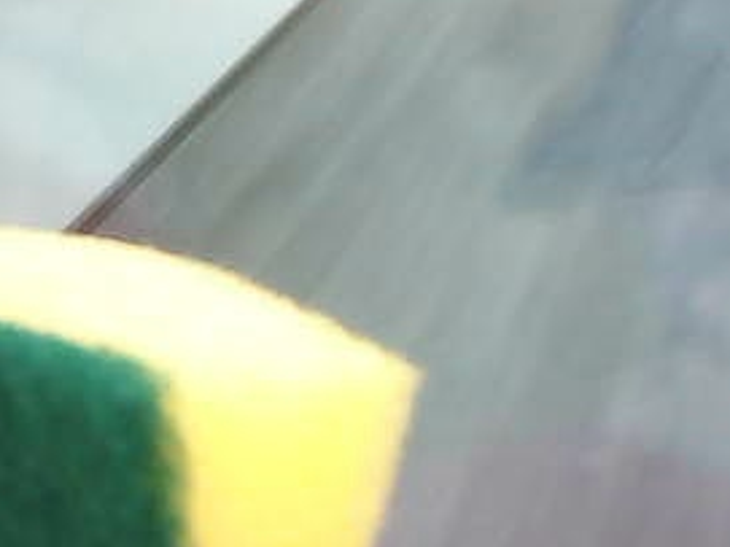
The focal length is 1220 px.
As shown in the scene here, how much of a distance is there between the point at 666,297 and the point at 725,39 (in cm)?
115.1

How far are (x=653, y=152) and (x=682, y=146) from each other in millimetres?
92

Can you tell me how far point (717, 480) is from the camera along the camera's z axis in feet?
6.068

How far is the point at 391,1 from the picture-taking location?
278.9 cm

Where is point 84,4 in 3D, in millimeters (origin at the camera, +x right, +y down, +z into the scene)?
(-338, -326, 1465)

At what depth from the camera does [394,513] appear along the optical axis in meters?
1.613

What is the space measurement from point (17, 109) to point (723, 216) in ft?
4.967

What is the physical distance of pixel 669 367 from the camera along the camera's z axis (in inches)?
79.89

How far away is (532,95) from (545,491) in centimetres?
112.8

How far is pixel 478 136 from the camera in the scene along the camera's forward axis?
244.0cm

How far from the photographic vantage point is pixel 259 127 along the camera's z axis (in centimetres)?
223.8

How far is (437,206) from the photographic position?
220.6cm

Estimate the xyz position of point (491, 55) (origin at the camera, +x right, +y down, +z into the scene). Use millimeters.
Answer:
(270, -472, 2722)

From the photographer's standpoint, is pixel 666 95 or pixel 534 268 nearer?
pixel 534 268

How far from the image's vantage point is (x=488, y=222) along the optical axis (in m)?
2.212

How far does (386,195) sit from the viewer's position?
86.20 inches

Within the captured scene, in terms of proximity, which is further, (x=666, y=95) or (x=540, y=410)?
(x=666, y=95)

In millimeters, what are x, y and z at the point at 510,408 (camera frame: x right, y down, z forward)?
(213, 200, 1841)

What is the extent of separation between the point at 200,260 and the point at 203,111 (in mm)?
411

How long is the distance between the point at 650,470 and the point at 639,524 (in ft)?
0.381
